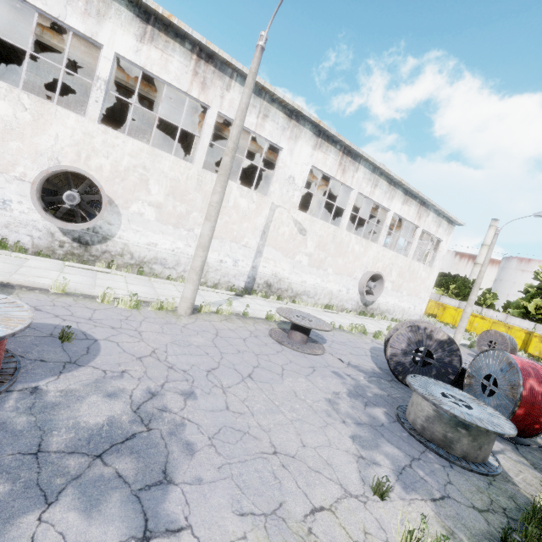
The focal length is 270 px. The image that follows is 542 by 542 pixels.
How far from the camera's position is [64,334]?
5484 millimetres

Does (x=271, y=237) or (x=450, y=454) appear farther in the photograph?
(x=271, y=237)

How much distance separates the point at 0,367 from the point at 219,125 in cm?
1467

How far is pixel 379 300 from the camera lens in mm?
21266

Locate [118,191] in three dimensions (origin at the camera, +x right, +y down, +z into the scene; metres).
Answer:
(-6.16, -3.19, 10.92)

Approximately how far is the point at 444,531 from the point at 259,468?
2.57m

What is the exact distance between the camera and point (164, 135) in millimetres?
25344

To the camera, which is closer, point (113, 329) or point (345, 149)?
point (113, 329)

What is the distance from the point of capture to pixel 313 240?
54.3 feet

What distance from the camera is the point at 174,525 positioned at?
2684mm

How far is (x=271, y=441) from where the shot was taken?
14.0ft

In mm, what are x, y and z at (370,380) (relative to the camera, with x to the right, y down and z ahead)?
(2975, 3279, 8102)

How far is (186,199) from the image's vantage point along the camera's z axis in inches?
485

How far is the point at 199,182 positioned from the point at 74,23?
639cm

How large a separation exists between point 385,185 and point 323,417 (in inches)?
681

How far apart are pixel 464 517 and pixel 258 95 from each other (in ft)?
50.1

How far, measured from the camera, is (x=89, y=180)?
10.6 metres

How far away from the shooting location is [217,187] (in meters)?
8.41

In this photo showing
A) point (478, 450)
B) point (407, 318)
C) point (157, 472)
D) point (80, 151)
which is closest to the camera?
point (157, 472)

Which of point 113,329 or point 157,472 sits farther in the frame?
point 113,329

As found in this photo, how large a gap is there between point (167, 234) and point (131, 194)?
212 centimetres

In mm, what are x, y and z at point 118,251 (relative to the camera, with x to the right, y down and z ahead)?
(-6407, -839, 11422)

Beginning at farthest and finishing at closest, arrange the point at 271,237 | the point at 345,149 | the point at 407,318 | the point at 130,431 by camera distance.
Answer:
the point at 407,318
the point at 345,149
the point at 271,237
the point at 130,431
